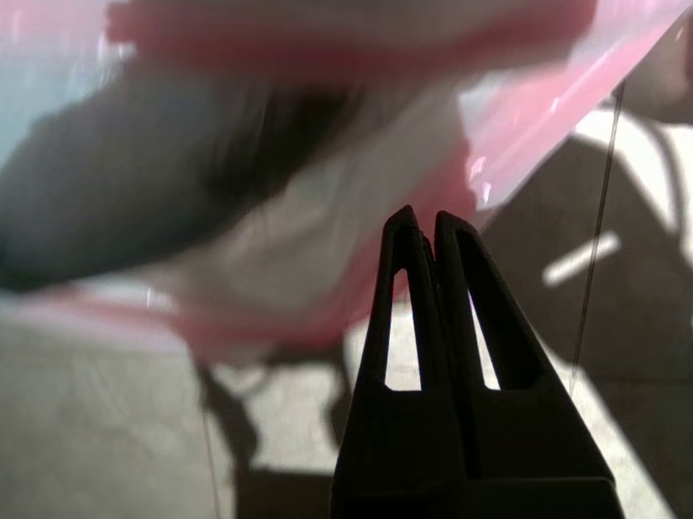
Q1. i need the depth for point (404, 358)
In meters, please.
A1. 0.425 meters.

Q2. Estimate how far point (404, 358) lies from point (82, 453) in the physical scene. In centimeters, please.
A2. 31.4 centimeters.

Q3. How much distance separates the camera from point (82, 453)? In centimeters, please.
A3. 50.5 centimeters.

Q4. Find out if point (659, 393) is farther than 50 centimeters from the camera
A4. No.

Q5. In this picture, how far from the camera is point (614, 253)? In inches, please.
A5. 14.2 inches.

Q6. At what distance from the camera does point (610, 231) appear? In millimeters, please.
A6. 355 millimeters.

